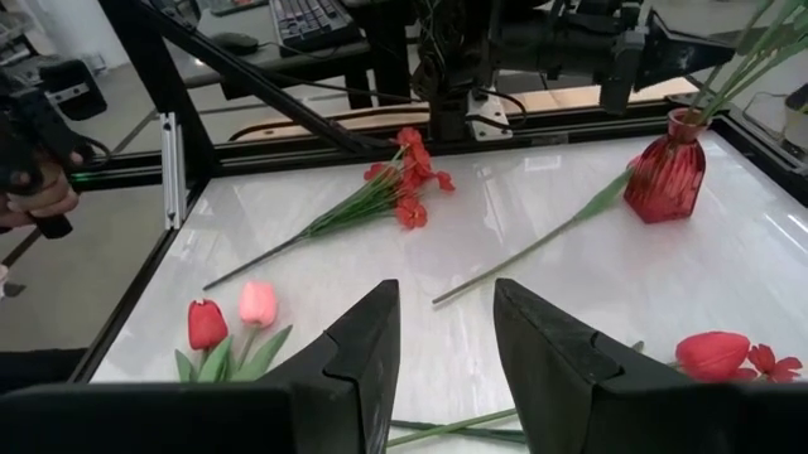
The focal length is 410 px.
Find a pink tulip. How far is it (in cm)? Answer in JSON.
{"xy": [256, 303], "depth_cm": 38.1}
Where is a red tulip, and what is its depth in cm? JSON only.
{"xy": [206, 320], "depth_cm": 36.3}
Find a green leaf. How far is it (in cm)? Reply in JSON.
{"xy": [211, 367], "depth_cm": 34.0}
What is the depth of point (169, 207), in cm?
52.0
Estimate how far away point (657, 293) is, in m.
0.371
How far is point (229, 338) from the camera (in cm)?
36.6
